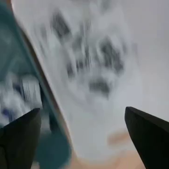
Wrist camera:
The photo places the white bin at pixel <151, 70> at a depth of 9.1 in.
